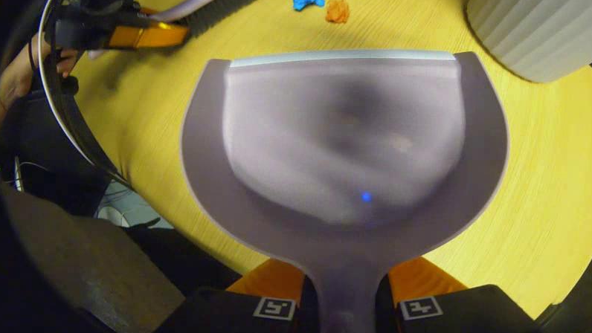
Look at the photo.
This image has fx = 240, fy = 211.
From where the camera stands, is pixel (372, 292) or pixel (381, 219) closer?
Pixel (372, 292) is closer.
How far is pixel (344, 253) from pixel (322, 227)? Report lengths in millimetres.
The distance is about 30 mm.
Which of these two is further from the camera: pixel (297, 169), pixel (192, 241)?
That would be pixel (192, 241).
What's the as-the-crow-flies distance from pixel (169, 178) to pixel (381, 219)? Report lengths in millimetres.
Close to 229 mm.
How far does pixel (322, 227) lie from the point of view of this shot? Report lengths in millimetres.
149 mm.
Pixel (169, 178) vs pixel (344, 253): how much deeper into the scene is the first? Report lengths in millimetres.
127 mm, approximately.
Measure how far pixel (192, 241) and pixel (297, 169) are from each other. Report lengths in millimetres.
Estimated: 164 mm.
